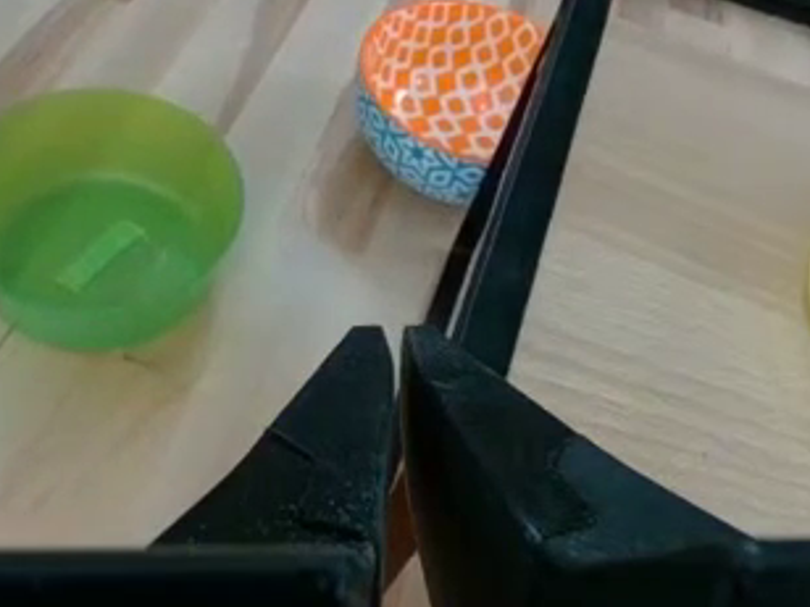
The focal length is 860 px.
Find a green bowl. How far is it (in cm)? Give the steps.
Pixel: (90, 195)
Edges: (13, 107), (185, 316)
Size in the image = sqrt((185 - 13)**2 + (316 - 107)**2) = 271 px
Real size ~ 11.8 cm
Distance = focal length * real size / size in the image = 860 * 11.8 / 271 = 37.4 cm
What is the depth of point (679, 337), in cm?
21.1
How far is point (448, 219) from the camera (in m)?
0.428
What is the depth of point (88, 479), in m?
0.317
